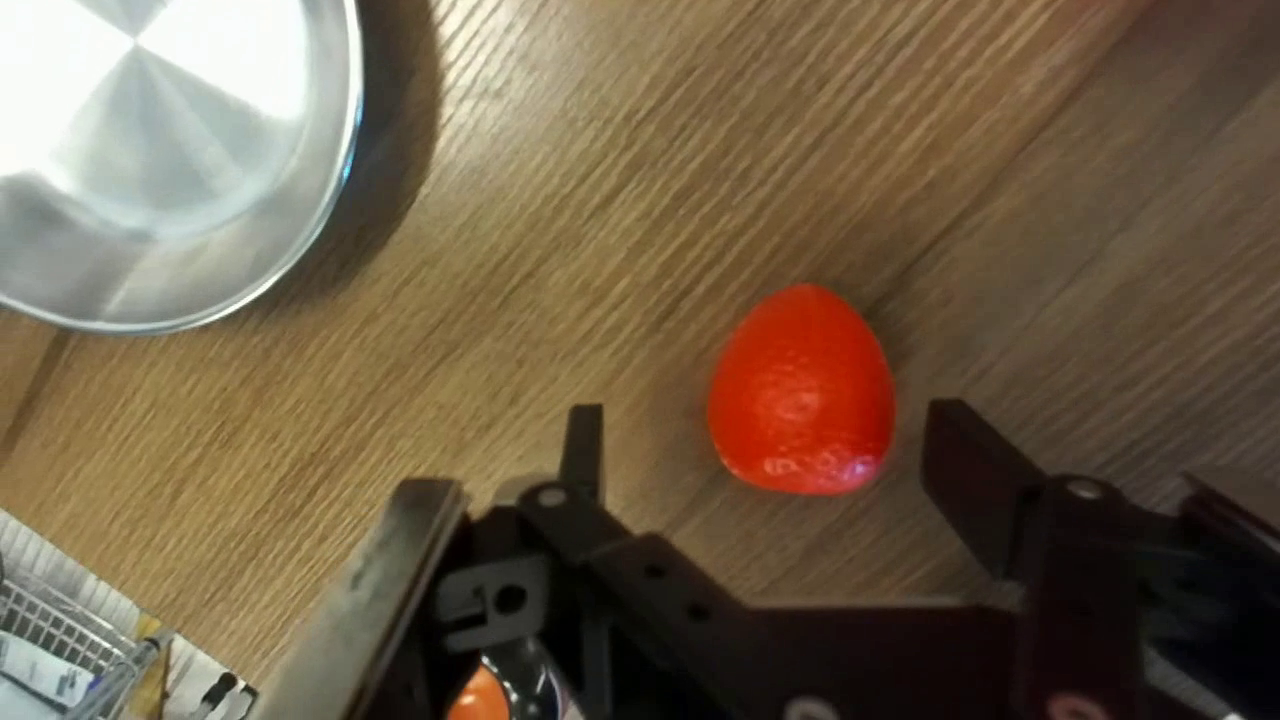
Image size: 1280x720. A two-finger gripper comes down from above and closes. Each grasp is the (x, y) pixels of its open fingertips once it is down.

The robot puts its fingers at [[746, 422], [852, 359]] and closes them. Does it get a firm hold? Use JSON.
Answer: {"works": false, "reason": "too_narrow"}

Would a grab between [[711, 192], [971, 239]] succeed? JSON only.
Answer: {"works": false, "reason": "misses"}

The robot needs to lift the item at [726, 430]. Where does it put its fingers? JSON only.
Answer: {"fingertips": [[662, 409], [928, 341]]}

